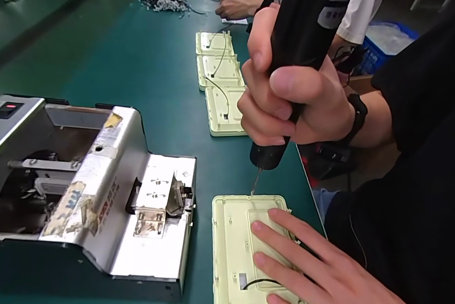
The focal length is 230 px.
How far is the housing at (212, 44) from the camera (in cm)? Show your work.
Edges: (195, 44), (232, 43)
Real span ≈ 10.1 cm
Span in pixels = √((232 − 195)² + (44 − 43)²) = 37 px
Distance = focal length × real span / span in pixels = 230 × 10.1 / 37 = 62.8 cm
